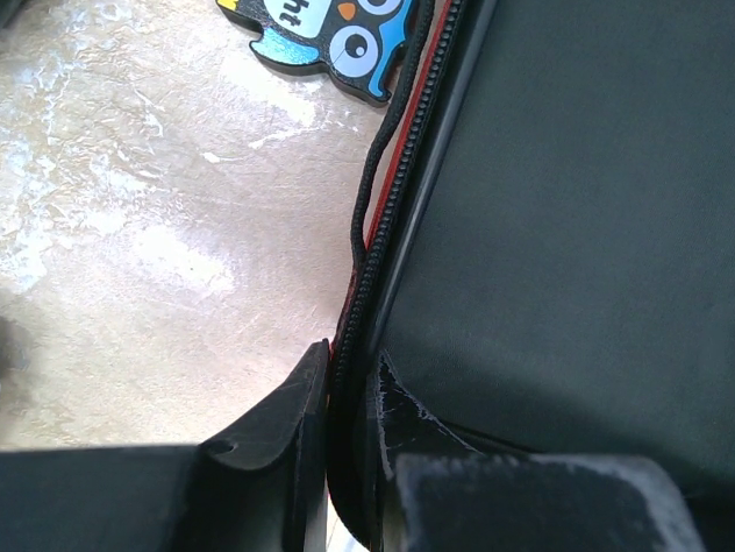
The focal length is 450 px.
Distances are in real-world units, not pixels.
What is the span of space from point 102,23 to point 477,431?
8.71 inches

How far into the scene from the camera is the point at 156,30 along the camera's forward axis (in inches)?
6.85

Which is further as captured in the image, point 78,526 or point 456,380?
point 456,380

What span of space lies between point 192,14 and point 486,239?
144 mm

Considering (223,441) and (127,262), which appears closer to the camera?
(223,441)

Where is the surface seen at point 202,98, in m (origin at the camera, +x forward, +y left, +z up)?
(0.180, 0.065, 0.070)

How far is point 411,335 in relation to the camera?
18.2cm

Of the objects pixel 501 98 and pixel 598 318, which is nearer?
pixel 501 98

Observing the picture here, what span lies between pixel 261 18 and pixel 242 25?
17 millimetres

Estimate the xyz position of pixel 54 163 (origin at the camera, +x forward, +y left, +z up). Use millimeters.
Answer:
(182, 126, 45)

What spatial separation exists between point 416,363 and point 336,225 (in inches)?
2.64

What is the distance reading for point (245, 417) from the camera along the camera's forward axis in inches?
3.48

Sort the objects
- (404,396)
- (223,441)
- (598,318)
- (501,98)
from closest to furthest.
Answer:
(223,441) → (404,396) → (501,98) → (598,318)

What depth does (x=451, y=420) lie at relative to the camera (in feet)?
0.626

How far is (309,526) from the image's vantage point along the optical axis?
8.6cm

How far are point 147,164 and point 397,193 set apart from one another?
0.385 feet

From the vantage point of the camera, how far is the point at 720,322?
8.07 inches

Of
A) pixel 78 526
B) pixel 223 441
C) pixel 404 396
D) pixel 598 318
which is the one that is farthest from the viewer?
pixel 598 318

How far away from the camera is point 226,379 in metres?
0.207

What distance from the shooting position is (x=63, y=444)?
0.209 metres

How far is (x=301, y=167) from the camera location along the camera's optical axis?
188 mm

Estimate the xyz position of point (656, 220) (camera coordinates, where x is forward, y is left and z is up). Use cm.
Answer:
(19.3, -12.6, 2.4)

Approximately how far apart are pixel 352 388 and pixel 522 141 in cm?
12.3
